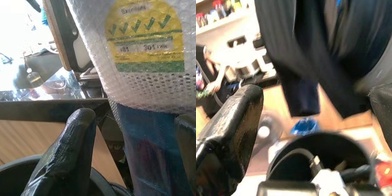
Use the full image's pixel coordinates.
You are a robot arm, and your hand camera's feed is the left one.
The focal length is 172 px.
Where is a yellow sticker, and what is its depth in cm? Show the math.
Position in the image: (144, 38)
Endpoints: (106, 35), (182, 35)
Apparent size = 182 - 106 = 76 px
Actual size ≈ 7.9 cm
Depth = focal length · actual size / apparent size = 172 · 7.9 / 76 = 17.9 cm
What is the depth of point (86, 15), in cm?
18.0
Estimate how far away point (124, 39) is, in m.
0.181
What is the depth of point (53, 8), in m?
0.318
